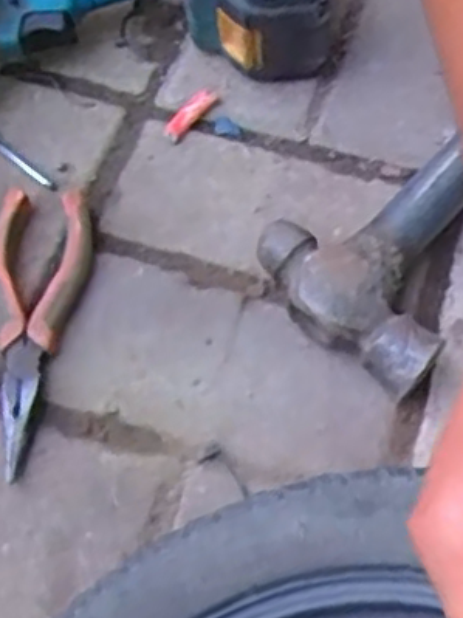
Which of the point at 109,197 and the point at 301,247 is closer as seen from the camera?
the point at 301,247

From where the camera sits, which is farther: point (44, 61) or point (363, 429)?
point (44, 61)

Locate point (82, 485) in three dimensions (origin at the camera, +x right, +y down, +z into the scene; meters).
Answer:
(-0.070, 0.083, 0.454)

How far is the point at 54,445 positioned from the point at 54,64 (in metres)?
0.24

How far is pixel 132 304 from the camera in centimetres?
49.8

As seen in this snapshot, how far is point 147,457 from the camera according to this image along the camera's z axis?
460 mm

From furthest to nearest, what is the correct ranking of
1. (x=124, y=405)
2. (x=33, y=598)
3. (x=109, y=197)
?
1. (x=109, y=197)
2. (x=124, y=405)
3. (x=33, y=598)

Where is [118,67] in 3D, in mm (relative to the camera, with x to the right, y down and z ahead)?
(-70, -151, 570)

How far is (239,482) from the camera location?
454 millimetres

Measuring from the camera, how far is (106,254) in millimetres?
513

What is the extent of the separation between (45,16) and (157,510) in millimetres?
288

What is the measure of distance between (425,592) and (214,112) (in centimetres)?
32.2

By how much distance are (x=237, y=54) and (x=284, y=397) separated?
20.6cm

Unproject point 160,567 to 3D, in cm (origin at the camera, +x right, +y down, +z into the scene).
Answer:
(-2.7, 9.9, 36.7)

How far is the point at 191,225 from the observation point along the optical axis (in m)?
0.52

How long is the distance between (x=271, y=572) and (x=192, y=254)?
21.1 centimetres

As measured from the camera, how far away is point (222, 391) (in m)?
0.48

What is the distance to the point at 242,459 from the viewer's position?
45.9 cm

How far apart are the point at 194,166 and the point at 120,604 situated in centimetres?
26.2

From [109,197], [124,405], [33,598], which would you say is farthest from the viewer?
[109,197]

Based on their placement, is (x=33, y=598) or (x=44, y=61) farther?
(x=44, y=61)

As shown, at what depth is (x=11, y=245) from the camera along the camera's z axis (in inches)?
20.06

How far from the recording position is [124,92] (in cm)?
56.4
